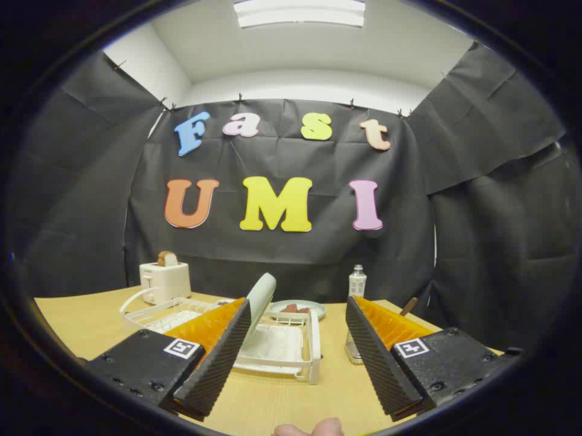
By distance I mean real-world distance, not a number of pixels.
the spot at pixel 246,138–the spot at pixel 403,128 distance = 42.5 inches.
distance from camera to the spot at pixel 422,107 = 35.6 inches.
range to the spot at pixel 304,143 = 41.7 inches.
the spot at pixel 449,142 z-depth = 29.0 inches.
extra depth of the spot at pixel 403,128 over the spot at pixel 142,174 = 6.9 inches.
